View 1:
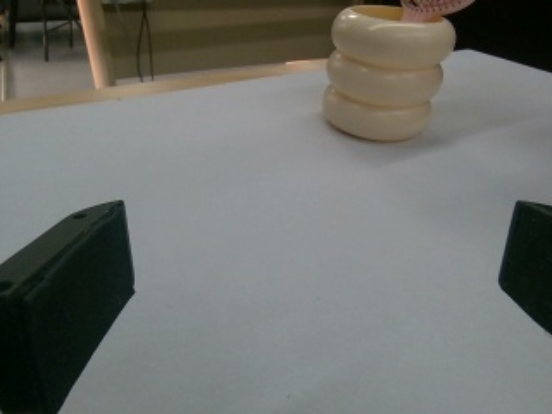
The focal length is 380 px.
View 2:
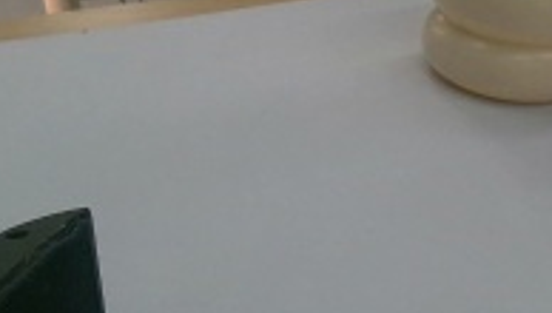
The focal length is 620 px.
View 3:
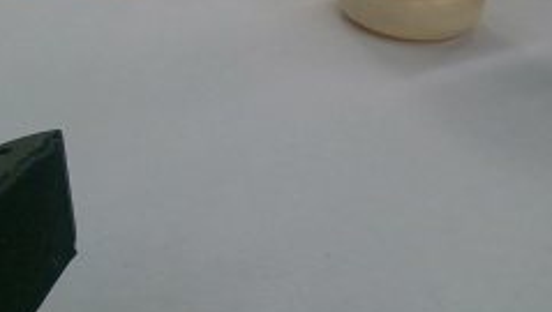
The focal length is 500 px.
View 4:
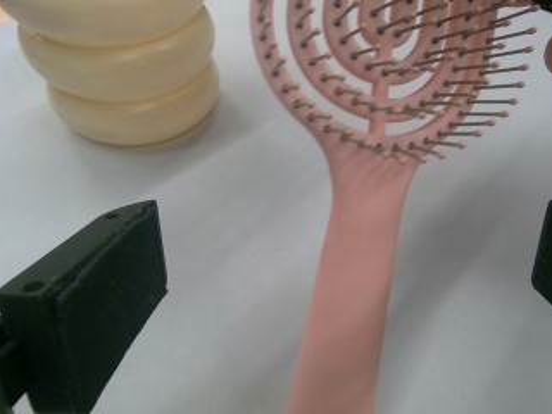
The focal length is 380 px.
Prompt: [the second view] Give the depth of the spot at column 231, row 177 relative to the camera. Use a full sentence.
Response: In camera coordinates, the spot at column 231, row 177 has a depth of 27.1 cm.

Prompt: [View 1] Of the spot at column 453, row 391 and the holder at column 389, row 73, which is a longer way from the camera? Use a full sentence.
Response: For the spot at column 453, row 391 versus the holder at column 389, row 73, the deeper object is the holder at column 389, row 73.

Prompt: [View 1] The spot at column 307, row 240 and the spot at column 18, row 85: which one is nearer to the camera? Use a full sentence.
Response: Comparing the spot at column 307, row 240 and the spot at column 18, row 85, the smaller distance from the camera belongs to the spot at column 307, row 240.

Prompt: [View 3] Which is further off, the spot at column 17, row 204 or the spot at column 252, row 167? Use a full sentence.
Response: Of the spot at column 17, row 204 and the spot at column 252, row 167, the more remote from the camera is the spot at column 252, row 167.

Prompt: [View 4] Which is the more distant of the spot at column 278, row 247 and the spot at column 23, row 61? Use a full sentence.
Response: From the camera's viewpoint, the farther of the spot at column 278, row 247 and the spot at column 23, row 61 is the spot at column 23, row 61.

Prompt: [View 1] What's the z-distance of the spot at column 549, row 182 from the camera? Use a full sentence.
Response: From where the picture was taken, the spot at column 549, row 182 is about 30.3 cm away.

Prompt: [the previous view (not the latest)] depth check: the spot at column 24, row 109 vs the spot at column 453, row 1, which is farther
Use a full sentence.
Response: Comparing the spot at column 24, row 109 with the spot at column 453, row 1, the object at greater depth is the spot at column 453, row 1.

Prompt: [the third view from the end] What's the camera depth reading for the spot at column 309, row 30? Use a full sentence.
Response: The depth at the spot at column 309, row 30 is 42.0 cm.

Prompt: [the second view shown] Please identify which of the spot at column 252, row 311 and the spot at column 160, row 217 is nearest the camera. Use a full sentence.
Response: Between the spot at column 252, row 311 and the spot at column 160, row 217, the one closer to the camera is the spot at column 252, row 311.

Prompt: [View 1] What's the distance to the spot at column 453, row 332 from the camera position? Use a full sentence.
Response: Along the camera's viewing axis, the spot at column 453, row 332 is 18.1 cm out.

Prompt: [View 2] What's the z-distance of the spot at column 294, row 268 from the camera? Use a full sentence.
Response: Relative to the camera, the spot at column 294, row 268 sits at a depth of 22.1 cm.

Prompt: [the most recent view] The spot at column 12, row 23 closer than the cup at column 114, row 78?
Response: no

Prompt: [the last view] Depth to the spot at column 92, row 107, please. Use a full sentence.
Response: The depth of the spot at column 92, row 107 is 21.8 cm.

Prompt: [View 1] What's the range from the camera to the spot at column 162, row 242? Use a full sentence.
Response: From the lens, the spot at column 162, row 242 is about 22.0 cm away.

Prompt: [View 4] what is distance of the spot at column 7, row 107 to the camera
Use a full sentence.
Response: The depth of the spot at column 7, row 107 is 26.2 cm.

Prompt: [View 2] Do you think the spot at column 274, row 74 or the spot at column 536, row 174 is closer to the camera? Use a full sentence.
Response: Of the spot at column 274, row 74 and the spot at column 536, row 174, the lower depth value goes to the spot at column 536, row 174.

